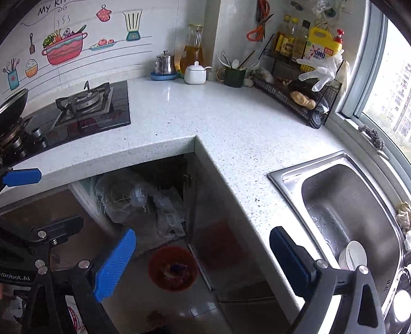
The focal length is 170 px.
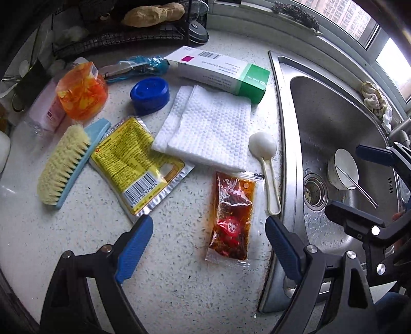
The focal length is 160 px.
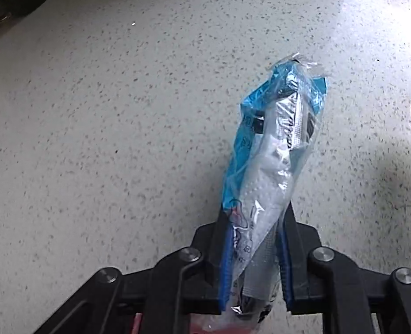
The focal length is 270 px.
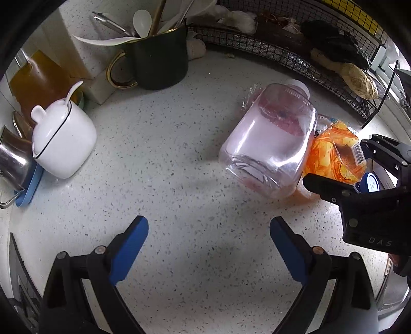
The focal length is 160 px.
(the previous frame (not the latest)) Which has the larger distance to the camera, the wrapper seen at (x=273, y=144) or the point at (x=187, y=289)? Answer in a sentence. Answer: The wrapper seen at (x=273, y=144) is farther.
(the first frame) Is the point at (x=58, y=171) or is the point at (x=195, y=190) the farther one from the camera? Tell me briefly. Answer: Probably the point at (x=195, y=190).
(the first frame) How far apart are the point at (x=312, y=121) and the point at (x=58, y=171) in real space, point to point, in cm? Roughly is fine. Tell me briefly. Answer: Approximately 69 cm.
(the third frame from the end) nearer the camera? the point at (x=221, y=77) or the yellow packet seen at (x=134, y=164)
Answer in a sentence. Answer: The yellow packet seen at (x=134, y=164) is nearer the lens.
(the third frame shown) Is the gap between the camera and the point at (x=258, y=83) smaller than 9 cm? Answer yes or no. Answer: No
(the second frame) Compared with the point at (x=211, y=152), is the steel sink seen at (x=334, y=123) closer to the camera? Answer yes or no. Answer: No
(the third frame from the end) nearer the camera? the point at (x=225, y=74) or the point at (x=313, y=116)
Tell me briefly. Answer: The point at (x=225, y=74).
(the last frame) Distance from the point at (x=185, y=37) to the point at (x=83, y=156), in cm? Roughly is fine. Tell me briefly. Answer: Just about 21 cm.
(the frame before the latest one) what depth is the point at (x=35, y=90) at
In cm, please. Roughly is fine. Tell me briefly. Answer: Around 22 cm.
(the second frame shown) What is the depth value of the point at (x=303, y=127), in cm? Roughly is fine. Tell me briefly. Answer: 36 cm, roughly.
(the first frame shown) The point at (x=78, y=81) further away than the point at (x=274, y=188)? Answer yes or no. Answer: Yes
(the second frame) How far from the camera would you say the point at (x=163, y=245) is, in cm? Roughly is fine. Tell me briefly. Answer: Approximately 11 cm.
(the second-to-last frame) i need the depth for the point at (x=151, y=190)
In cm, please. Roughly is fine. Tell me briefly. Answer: Somewhere near 16 cm.
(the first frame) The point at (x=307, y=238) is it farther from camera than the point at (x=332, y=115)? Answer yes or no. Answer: No
